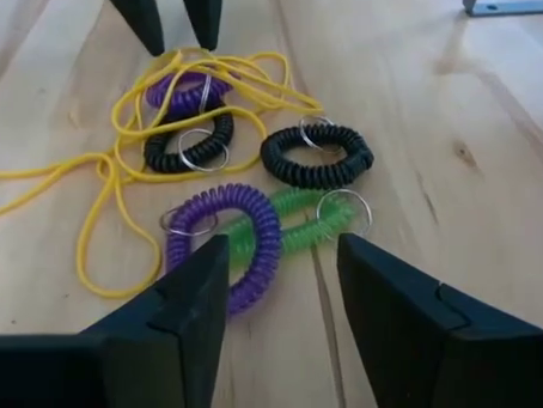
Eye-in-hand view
What do the fingertips have to move, sideways, up/down and forward/back, to reach the black coil seen at x=327, y=176, in centimetres? -> Right by 2.0 cm; up by 0.3 cm; forward by 6.4 cm
How much lateral travel brings the tool tip in line with the green coil seen at x=293, y=199, in centimetres? -> Right by 0.6 cm
How far away along the pointing direction is the green coil seen at x=293, y=199 from the gripper fingertips, in centimetres? -> 6.1 cm
Verify: TCP axis passes within 0.77 cm of the purple coil seen at x=235, y=196. (yes/no) -> No
How far ahead of the fingertips is the purple coil seen at x=235, y=196, measured along the gripper's pointing direction, in centimetres? -> 5.2 cm
